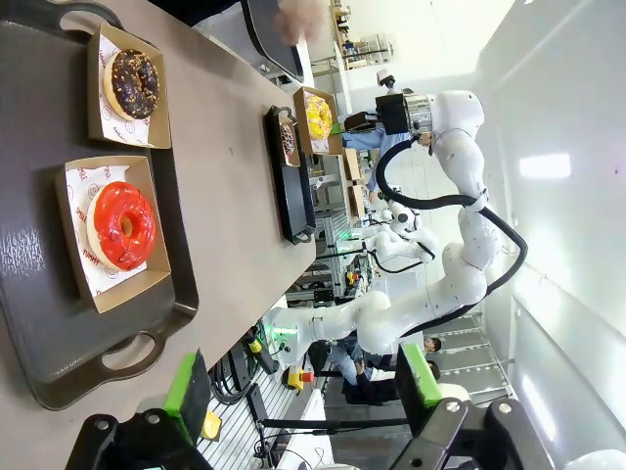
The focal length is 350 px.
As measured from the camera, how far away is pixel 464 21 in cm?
377.2

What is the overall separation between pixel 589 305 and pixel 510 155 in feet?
6.396

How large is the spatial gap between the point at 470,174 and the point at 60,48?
0.752 meters

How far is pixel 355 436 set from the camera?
3.352 metres

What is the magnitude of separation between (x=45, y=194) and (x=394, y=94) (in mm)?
678

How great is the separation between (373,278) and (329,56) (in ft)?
8.792

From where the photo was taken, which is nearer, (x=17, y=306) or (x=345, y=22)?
(x=17, y=306)

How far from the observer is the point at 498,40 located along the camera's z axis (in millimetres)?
2924

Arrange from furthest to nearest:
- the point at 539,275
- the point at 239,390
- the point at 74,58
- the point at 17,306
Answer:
the point at 539,275, the point at 239,390, the point at 74,58, the point at 17,306

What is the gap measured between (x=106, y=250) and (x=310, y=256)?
2.945 feet

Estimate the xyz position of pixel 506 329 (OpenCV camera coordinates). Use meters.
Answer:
(2.571, 1.191, 4.103)

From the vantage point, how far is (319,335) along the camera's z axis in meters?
1.123

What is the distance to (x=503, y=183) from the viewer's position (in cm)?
377.5

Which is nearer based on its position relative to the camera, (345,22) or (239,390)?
(239,390)

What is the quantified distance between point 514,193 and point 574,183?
1.308 m

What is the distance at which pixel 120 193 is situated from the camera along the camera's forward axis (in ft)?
1.094

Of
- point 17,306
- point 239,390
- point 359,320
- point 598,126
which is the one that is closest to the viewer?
point 17,306

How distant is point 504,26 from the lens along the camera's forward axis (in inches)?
105.35

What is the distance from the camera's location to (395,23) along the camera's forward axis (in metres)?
4.069

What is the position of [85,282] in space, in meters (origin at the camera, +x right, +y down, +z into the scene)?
(-0.216, 0.041, 0.289)

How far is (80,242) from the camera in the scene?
0.297 metres

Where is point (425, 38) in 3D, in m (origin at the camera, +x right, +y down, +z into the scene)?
(1.501, -2.641, 3.982)

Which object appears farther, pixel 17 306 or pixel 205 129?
pixel 205 129
